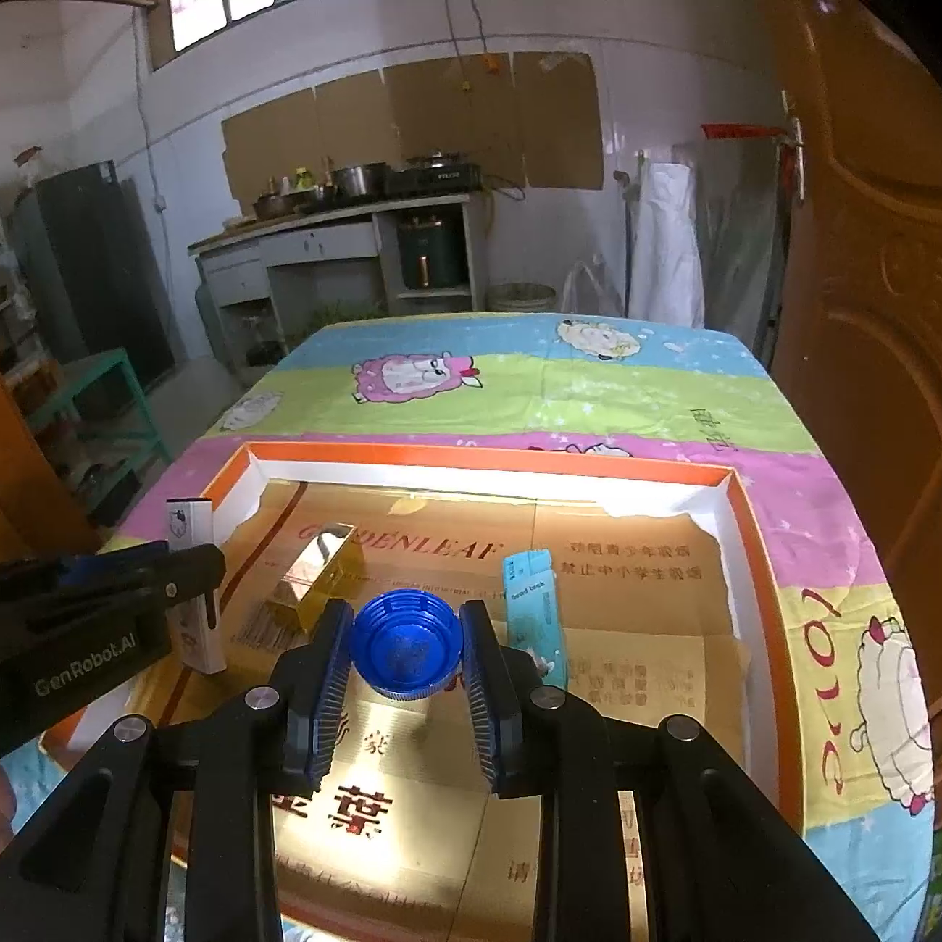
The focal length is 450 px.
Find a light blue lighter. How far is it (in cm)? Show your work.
Pixel: (534, 606)
Endpoints: (505, 625), (558, 618)
Span in the image = sqrt((558 - 505)**2 + (625 - 618)**2) = 53 px
Real span ~ 2.2 cm
Distance from the camera = focal length * real span / span in the image = 450 * 2.2 / 53 = 18.7 cm
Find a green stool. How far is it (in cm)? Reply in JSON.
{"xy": [135, 394], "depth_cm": 136.2}
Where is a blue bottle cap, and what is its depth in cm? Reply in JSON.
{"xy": [407, 645], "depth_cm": 11.3}
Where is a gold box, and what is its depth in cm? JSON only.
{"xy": [320, 577], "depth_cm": 19.9}
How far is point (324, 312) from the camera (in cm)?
188.7
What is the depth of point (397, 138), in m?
1.499
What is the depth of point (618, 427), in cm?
29.1
